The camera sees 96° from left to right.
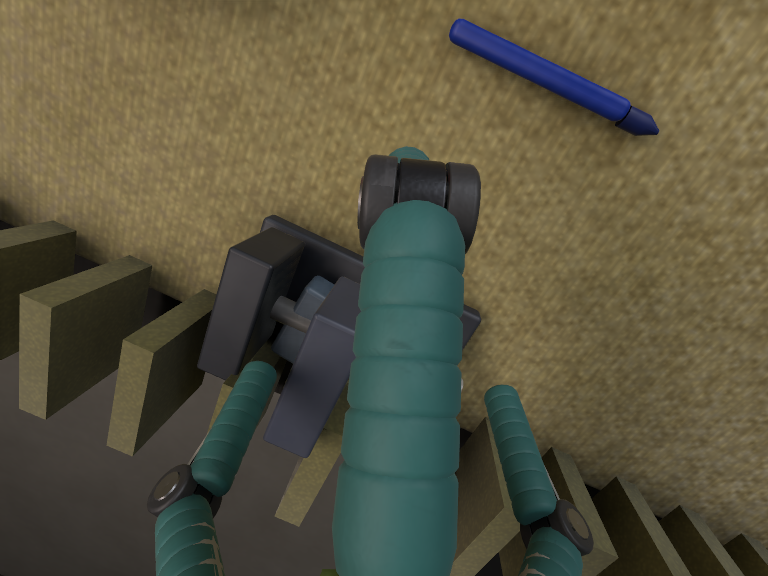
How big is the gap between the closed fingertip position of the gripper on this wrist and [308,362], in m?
0.039

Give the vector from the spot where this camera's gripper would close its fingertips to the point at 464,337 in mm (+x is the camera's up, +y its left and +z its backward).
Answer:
(-15, -47, -78)

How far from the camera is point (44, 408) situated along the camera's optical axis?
19.6cm

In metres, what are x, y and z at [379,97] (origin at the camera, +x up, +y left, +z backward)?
(0.098, 0.002, -0.178)

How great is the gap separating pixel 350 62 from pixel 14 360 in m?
1.991

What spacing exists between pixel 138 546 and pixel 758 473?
8.280 ft

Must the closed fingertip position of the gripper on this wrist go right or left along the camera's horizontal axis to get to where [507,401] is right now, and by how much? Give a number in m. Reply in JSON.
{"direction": "right", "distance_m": 0.046}

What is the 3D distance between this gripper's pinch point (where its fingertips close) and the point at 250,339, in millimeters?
82

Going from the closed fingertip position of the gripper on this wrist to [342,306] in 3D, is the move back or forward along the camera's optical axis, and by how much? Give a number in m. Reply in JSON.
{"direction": "forward", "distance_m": 0.019}

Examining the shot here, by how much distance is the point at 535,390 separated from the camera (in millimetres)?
231

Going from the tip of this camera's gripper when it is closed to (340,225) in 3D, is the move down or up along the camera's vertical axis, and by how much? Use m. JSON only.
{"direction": "up", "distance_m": 0.052}

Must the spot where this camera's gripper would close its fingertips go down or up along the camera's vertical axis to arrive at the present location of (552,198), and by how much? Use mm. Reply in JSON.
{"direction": "up", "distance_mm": 63}

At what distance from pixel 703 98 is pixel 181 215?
0.929 feet

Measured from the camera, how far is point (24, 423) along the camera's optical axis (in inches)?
61.35

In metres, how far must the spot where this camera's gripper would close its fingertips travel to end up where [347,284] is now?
0.047

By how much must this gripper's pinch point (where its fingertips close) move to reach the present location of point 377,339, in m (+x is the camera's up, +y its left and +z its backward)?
(0.009, 0.002, 0.091)

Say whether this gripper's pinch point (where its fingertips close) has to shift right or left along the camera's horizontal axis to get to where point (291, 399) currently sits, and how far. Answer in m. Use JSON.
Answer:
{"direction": "left", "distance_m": 0.042}

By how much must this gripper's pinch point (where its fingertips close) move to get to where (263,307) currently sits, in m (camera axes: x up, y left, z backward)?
(0.005, 0.061, -0.040)

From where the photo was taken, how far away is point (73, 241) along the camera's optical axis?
9.01 inches

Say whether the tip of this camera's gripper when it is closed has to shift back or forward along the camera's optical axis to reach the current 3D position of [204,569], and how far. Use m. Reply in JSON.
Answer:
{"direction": "back", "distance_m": 0.051}
